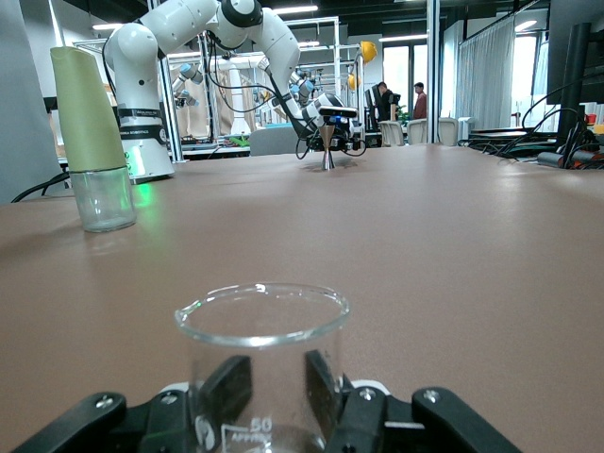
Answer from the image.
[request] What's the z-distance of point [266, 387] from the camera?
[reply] 0.103 m
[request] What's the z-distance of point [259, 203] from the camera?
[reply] 0.633 m
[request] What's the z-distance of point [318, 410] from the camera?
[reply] 0.108 m
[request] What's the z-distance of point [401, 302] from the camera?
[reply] 0.253 m
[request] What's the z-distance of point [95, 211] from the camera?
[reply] 0.495 m
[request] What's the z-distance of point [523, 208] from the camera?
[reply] 0.481 m
